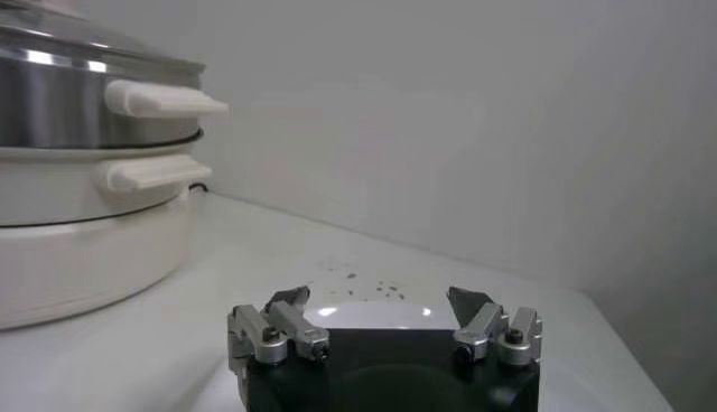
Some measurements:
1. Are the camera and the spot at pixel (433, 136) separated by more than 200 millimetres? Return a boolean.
True
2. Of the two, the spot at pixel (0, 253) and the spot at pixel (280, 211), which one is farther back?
The spot at pixel (280, 211)
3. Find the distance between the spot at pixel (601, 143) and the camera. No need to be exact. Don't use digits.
Four hundred ninety-six millimetres
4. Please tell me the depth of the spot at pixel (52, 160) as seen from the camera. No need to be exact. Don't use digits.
Two hundred forty-nine millimetres
